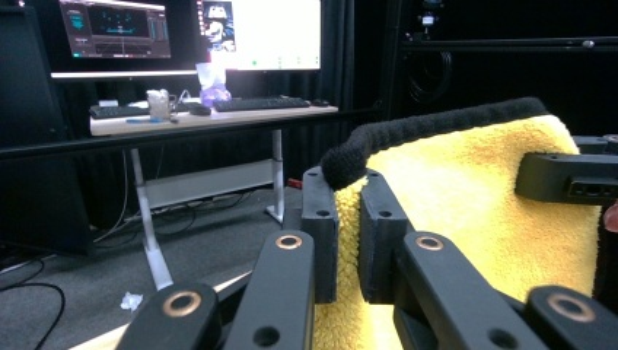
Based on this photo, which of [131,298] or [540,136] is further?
[131,298]

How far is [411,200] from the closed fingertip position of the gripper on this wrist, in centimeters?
3.3

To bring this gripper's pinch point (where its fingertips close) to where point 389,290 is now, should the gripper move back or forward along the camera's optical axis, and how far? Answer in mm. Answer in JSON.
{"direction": "back", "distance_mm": 32}

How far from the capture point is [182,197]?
1625 millimetres

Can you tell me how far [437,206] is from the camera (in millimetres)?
131

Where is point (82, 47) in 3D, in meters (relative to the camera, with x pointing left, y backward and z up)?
(0.892, -1.233, 0.503)

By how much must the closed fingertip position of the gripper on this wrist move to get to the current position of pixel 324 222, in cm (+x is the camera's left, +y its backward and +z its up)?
(0.6, 3.4, -0.4)

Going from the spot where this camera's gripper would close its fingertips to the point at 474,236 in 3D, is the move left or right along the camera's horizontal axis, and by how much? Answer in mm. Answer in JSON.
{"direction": "right", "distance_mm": 64}

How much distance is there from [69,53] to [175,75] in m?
0.402

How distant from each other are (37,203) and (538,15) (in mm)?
2046

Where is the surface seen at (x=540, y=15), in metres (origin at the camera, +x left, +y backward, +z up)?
(-0.799, -1.087, 0.555)

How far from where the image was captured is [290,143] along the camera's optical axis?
2371mm

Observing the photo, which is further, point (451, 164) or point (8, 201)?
point (8, 201)

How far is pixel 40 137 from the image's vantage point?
1.201 meters

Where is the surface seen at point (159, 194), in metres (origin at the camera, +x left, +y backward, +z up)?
(0.737, -1.552, -0.095)

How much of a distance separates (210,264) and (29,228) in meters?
0.776

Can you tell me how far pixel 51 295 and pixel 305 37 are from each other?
1.681 m

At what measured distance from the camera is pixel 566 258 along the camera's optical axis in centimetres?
15.7

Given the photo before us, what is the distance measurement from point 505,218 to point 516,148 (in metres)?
0.034

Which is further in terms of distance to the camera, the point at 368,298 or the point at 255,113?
the point at 255,113

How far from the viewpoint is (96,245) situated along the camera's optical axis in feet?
5.422

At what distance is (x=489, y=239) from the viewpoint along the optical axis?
0.144 metres

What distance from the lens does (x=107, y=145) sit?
91.1 centimetres

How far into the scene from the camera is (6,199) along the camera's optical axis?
130.9 cm

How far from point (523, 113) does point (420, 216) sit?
80mm

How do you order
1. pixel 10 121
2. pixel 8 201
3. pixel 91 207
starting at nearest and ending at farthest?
pixel 10 121, pixel 8 201, pixel 91 207

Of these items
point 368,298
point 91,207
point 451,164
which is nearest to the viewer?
point 368,298
